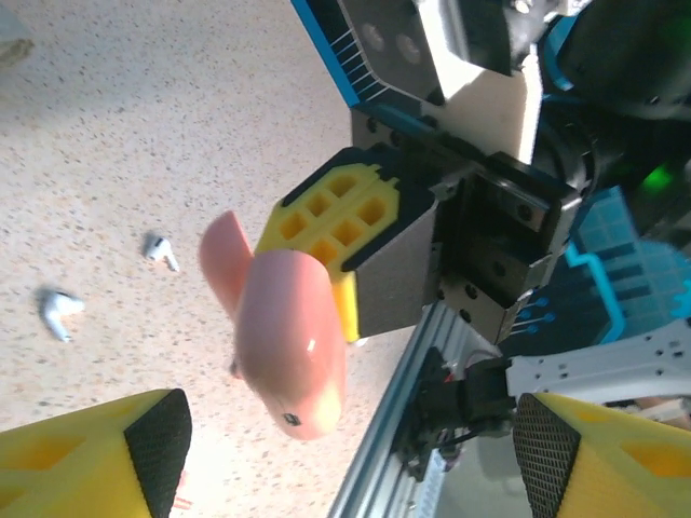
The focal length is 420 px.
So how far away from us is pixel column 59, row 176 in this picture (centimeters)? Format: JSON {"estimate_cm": 30.9}
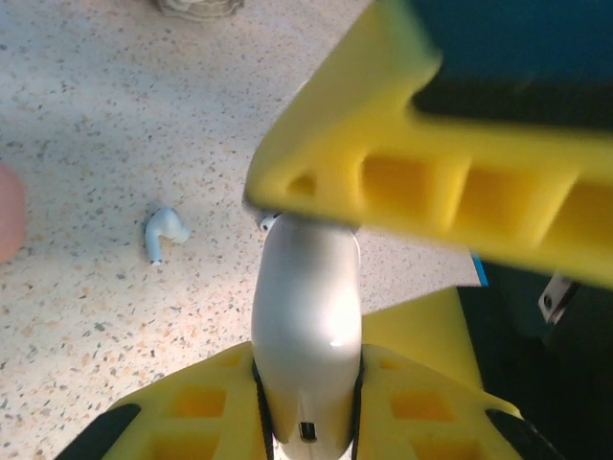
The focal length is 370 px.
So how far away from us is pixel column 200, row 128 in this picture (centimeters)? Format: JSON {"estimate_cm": 25.9}
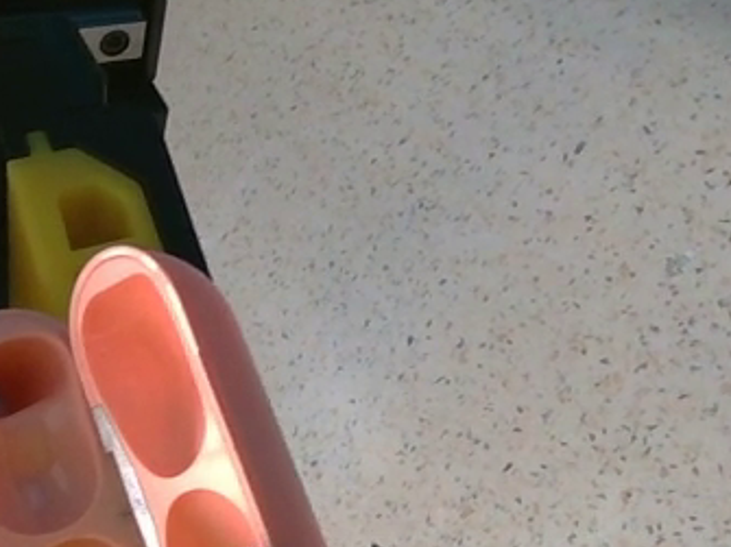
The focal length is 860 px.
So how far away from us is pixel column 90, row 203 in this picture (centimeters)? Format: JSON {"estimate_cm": 12.8}
